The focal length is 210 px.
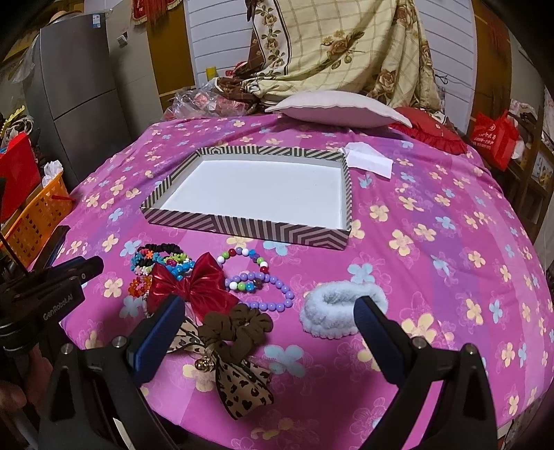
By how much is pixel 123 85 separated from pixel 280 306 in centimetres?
200.6

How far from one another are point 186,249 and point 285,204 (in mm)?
171

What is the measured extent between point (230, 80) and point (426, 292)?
1179 millimetres

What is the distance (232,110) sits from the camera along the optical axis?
0.848 m

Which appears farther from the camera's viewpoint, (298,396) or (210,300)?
(210,300)

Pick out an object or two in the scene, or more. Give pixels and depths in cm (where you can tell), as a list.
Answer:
- red satin bow [189, 284]: 22.2 cm
- purple bead bracelet [274, 291]
- pink flowered bedcover [432, 215]: 30.3 cm
- fluffy pale-blue scrunchie [338, 308]: 16.7 cm
- striped box [242, 225]: 27.7 cm

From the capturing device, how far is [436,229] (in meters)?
0.279

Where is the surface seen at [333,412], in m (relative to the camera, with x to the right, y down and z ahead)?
(0.062, 0.163, 0.139)

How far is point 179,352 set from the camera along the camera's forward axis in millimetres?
189

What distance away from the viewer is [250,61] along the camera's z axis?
2.606 feet

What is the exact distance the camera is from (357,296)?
0.181m

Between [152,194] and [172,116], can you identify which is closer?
[152,194]

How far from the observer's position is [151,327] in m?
0.075

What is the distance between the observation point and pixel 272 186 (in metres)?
0.378

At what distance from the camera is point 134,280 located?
0.249 metres

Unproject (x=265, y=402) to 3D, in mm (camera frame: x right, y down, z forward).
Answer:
(-2, 133, 132)

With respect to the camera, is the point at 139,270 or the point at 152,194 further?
the point at 152,194

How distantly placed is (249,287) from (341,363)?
128mm
